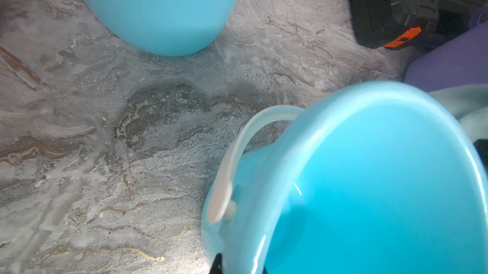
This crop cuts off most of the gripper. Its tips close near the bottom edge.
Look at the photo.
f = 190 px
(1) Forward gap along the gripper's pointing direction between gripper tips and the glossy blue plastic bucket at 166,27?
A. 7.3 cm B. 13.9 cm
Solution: B. 13.9 cm
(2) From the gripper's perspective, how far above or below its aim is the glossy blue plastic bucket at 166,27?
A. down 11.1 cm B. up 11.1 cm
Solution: B. up 11.1 cm
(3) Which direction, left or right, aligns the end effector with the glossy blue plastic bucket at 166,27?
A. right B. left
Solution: B. left
